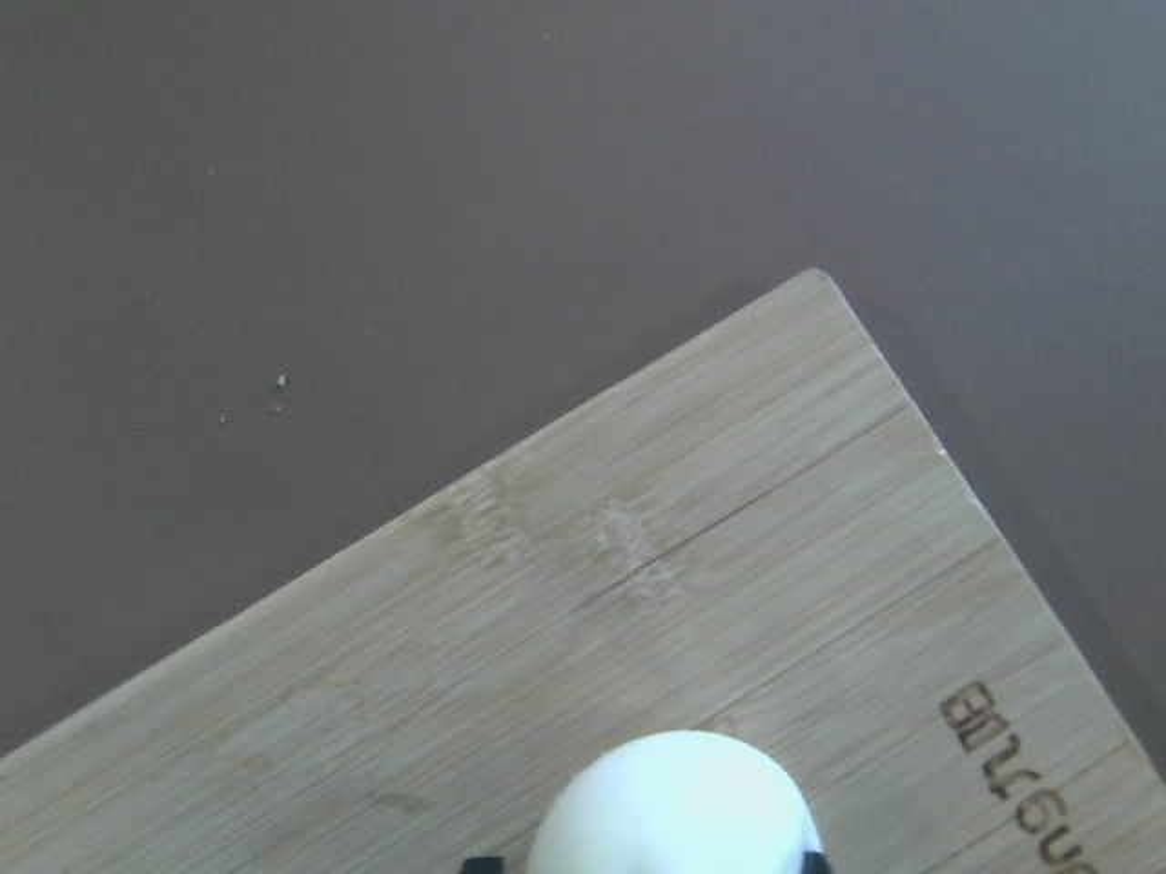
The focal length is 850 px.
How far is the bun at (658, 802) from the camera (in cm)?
15.2
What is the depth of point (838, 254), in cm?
18.9
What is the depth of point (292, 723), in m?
0.165
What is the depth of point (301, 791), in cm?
16.3
